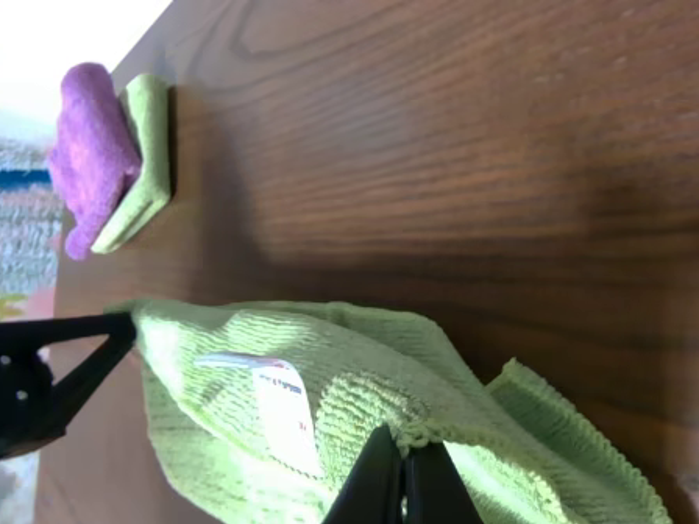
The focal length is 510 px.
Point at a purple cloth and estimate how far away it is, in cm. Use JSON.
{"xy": [95, 162], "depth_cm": 44.4}
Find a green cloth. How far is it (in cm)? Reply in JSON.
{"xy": [567, 504], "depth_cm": 13.4}
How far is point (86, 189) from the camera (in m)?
0.469
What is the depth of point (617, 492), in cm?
13.9
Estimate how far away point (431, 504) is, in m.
0.064
